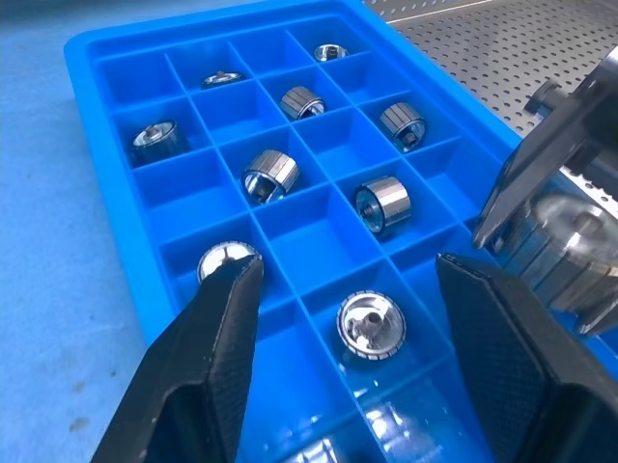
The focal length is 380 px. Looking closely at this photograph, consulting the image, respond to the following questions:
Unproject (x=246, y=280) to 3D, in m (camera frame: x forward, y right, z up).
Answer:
(0.088, -0.015, -0.011)

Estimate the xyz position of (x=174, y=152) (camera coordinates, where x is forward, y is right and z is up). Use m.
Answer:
(0.254, -0.091, 0.055)

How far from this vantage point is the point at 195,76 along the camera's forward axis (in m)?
0.30

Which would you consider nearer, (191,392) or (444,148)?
(191,392)

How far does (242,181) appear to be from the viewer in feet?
0.81

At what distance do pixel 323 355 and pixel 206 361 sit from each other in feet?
0.39

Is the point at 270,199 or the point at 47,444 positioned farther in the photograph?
the point at 270,199

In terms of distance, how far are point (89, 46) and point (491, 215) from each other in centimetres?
27.5

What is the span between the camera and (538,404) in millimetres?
60

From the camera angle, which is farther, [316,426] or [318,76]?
[318,76]

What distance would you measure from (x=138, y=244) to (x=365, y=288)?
0.394 feet

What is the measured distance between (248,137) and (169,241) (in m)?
0.09

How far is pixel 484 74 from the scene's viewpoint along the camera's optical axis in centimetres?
38.9

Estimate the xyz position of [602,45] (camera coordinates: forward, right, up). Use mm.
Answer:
(437, 342, 221)

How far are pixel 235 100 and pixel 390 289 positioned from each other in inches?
7.10

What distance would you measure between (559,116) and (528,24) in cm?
42.1

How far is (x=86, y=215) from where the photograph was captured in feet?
0.81

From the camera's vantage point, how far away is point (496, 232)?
6.40 inches

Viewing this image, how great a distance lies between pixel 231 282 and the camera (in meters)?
0.08

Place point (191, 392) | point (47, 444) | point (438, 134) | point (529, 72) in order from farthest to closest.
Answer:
point (529, 72) → point (438, 134) → point (47, 444) → point (191, 392)

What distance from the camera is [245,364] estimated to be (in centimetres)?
8.1

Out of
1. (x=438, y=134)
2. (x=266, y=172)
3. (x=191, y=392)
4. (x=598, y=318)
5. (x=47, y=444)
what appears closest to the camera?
(x=191, y=392)

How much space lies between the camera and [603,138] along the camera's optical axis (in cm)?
13.3
